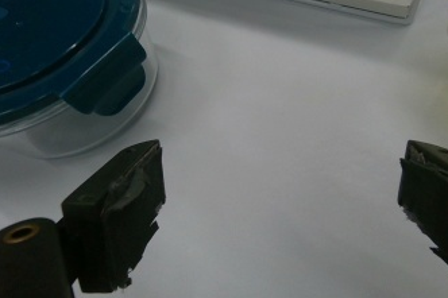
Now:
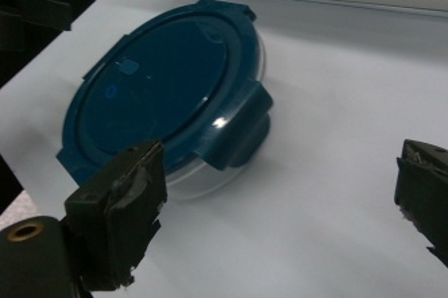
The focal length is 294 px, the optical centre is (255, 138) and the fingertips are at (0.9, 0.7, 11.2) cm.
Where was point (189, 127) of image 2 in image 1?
[53, 70]
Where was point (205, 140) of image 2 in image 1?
[68, 82]
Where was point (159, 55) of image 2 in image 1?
[33, 4]
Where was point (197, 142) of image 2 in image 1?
[59, 83]
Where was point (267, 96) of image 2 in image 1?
[141, 47]
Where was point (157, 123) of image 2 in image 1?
[19, 66]
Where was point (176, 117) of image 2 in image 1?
[40, 62]
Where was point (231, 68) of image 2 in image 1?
[106, 20]
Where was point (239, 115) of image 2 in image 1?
[105, 60]
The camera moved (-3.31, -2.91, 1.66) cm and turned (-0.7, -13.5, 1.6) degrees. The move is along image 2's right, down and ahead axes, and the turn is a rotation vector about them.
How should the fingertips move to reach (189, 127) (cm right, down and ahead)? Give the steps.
In image 1: (53, 70)
Lens distortion: small
Corrected for the turn = (53, 70) rotated by (0.7, 13.5, -1.6) degrees = (140, 79)
Parallax in x = 140 - 189 = -49 px
Pixels from centre = 140 - 255 = -115 px
Depth = (focal length · move right - pixels from centre · move ahead) / parallax = (294 · (-3.31) - (-115) · 1.66) / (-49) = (-973.14 - (-190.9)) / (-49) = -782.24 / (-49) = 16.0 cm
Right of the camera = (x - centre x) · depth / focal length = (189 - 255) · 16.0 / 294 = -3.6 cm
Down from the camera = (y - centre y) · depth / focal length = (127 - 138) · 16.0 / 294 = -0.6 cm
From the fingertips = (right, down, depth) - fingertips = (-3.6, -0.6, 16.0) - (0.9, 0.7, 11.2) = (-4.5, -1.3, 4.8) cm
Would closing now pinch that exact spot? no
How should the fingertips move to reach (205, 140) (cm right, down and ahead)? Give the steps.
In image 1: (68, 82)
Lens distortion: small
Corrected for the turn = (68, 82) rotated by (0.7, 13.5, -1.6) degrees = (152, 88)
Parallax in x = 152 - 205 = -53 px
Pixels from centre = 152 - 255 = -103 px
Depth = (focal length · move right - pixels from centre · move ahead) / parallax = (294 · (-3.31) - (-103) · 1.66) / (-53) = (-973.14 - (-170.98)) / (-53) = -802.16 / (-53) = 15.1 cm
Right of the camera = (x - centre x) · depth / focal length = (205 - 255) · 15.1 / 294 = -2.6 cm
Down from the camera = (y - centre y) · depth / focal length = (140 - 138) · 15.1 / 294 = 0.1 cm
From the fingertips = (right, down, depth) - fingertips = (-2.6, 0.1, 15.1) - (0.9, 0.7, 11.2) = (-3.5, -0.6, 3.9) cm
Would closing now pinch that exact spot? no
